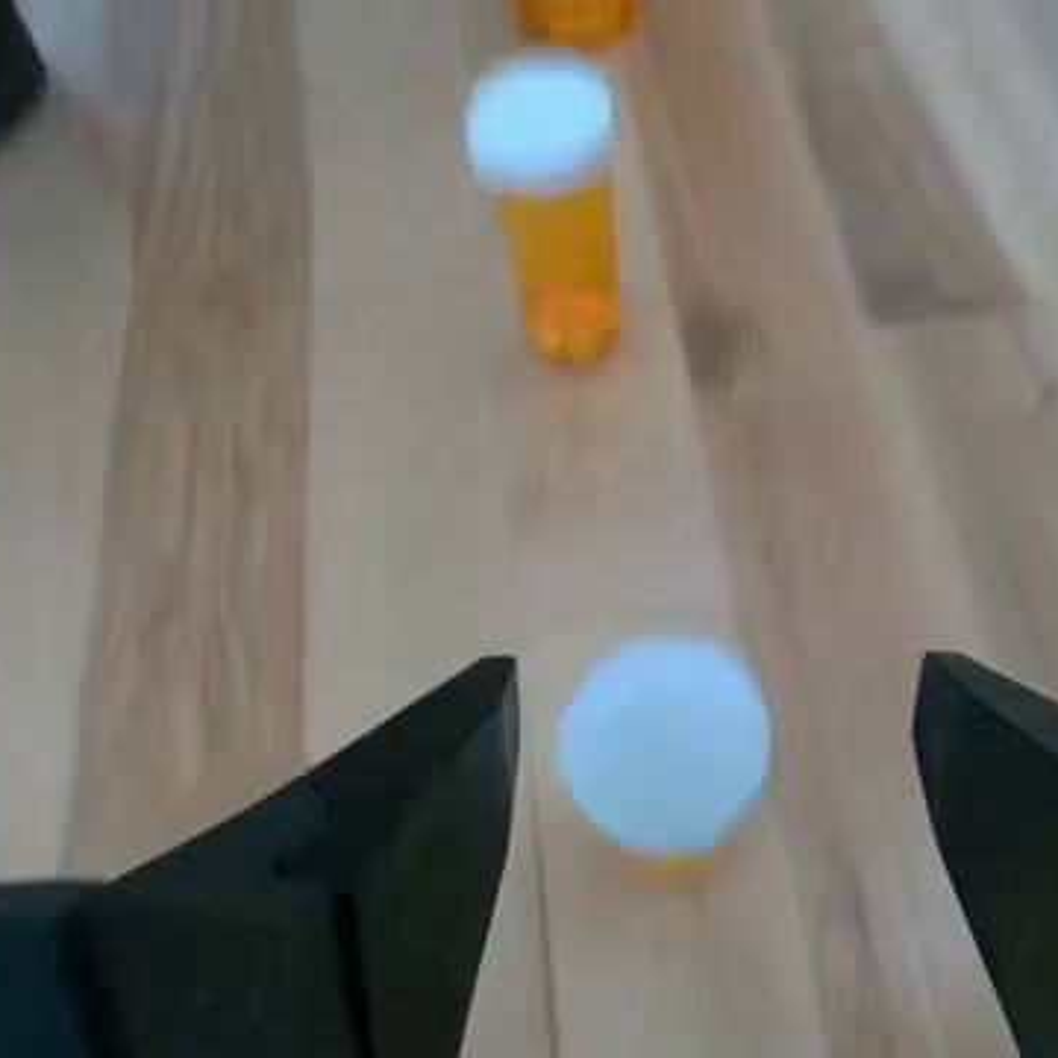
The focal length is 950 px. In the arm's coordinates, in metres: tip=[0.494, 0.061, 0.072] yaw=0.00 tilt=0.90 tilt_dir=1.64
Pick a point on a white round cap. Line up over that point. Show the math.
White round cap: at (662, 739)
Spot straight below the gripper: (729, 729)
Error right in the picture ≈ -0.009 m
Error up in the picture ≈ -0.001 m
Picture right, in the arm's axes = (cos(yaw), sin(yaw)) = (cos(0.00), sin(0.00)) = (1.000, 0.000)
Picture up, in the arm's axes = (-sin(yaw), cos(yaw)) = (0.000, 1.000)
Move = error right × picture right + error up × picture up = -0.009 × (1.000, 0.000) + (-0.001) × (0.000, 1.000) = (-0.009, -0.001) m
Goal = tip + move = (0.494, 0.061) + (-0.009, -0.001) = (0.485, 0.060) m
Length of the move = √((-0.009)² + (-0.001)²) = 0.009 m
Lined up to begin with (within 0.02 m)? 0.009 < 0.02, so yes
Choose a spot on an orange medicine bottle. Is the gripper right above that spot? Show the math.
Orange medicine bottle: at (539, 133)
Spot straight below the gripper: (729, 729)
Error right in the picture ≈ -0.029 m
Error up in the picture ≈ 0.109 m
Picture right, in the arm's axes = (cos(yaw), sin(yaw)) = (cos(0.00), sin(0.00)) = (1.000, 0.000)
Picture up, in the arm's axes = (-sin(yaw), cos(yaw)) = (0.000, 1.000)
Move = error right × picture right + error up × picture up = -0.029 × (1.000, 0.000) + 0.109 × (0.000, 1.000) = (-0.029, 0.109) m
Goal = tip + move = (0.494, 0.061) + (-0.029, 0.109) = (0.465, 0.170) m
Length of the move = √((-0.029)² + 0.109²) = 0.113 m
Lined up (within 0.02 m)? 0.113 ≥ 0.02, so no
